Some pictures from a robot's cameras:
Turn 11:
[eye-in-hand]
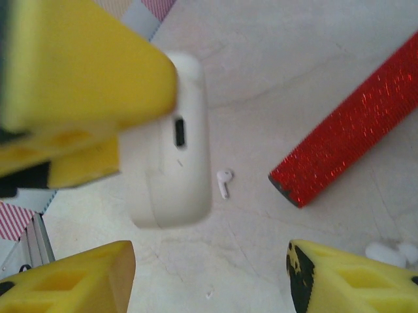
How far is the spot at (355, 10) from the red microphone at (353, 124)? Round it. About 0.17 metres
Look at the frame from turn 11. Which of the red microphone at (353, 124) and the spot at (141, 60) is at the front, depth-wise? The spot at (141, 60)
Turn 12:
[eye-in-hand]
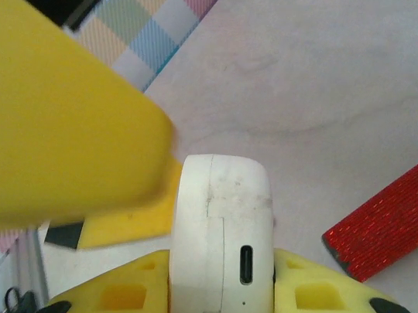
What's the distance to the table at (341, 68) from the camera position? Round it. About 0.33 metres
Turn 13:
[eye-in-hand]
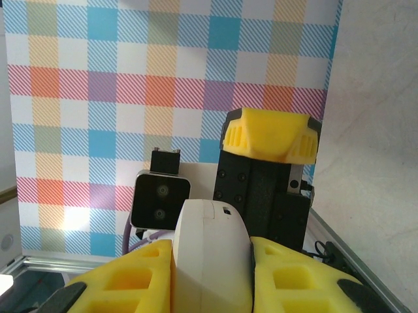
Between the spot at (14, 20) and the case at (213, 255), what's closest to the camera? The case at (213, 255)
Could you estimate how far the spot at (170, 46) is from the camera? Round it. About 0.74 metres
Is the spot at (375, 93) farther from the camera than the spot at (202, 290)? Yep
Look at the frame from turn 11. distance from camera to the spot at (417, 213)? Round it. About 0.17 metres
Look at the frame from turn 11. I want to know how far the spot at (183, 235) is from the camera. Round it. About 0.29 metres
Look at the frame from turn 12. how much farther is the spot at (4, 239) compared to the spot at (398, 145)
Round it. About 0.41 metres
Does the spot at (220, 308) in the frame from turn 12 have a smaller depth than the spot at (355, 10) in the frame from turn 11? Yep
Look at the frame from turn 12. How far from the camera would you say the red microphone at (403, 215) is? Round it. About 0.18 metres
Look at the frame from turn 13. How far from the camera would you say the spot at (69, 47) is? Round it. About 0.75 metres
